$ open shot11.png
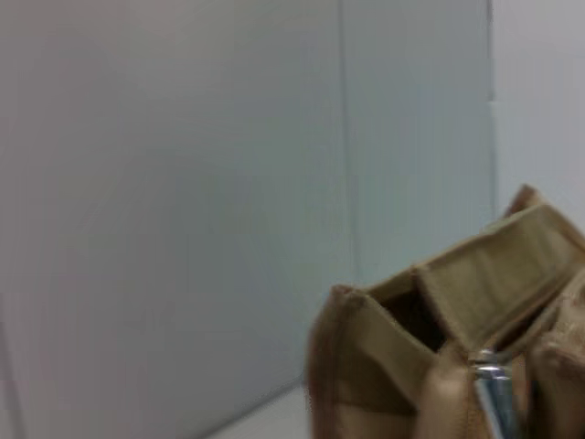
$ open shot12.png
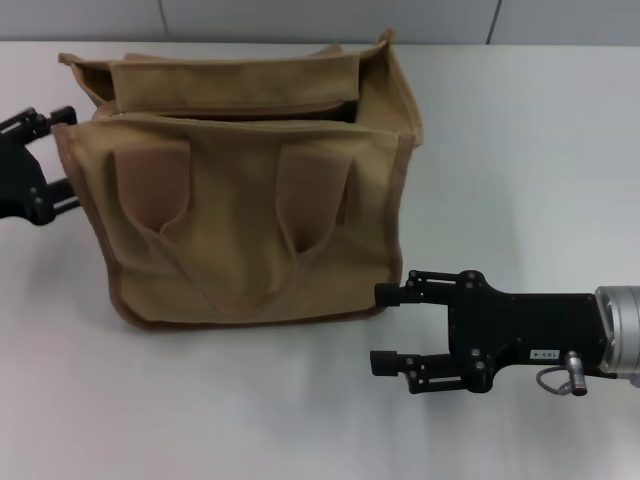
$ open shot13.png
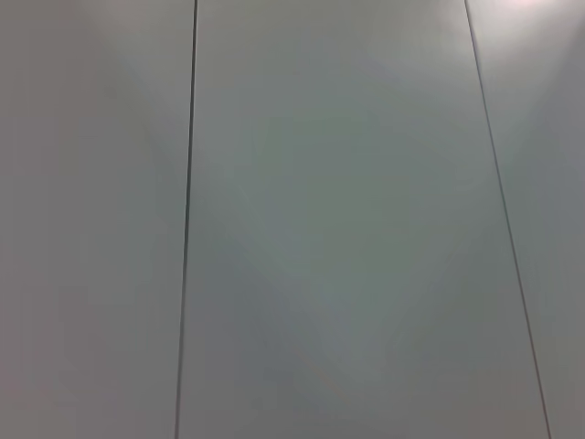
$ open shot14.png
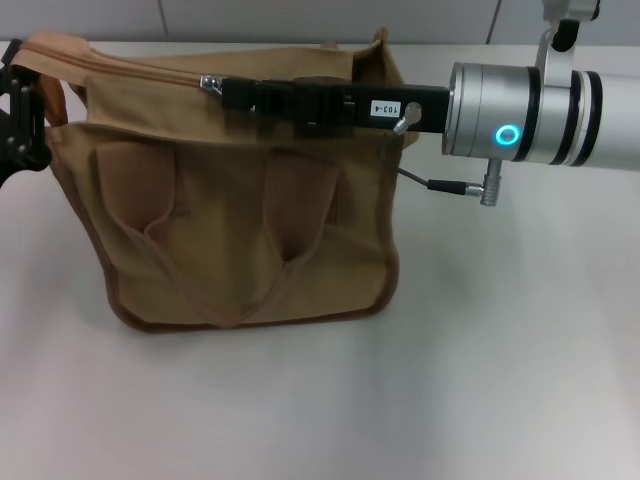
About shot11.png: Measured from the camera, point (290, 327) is 0.615 meters away.
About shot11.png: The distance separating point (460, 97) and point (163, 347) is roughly 0.602 meters.
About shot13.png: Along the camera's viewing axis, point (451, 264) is 0.585 meters out.
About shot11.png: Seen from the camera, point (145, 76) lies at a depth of 0.449 meters.
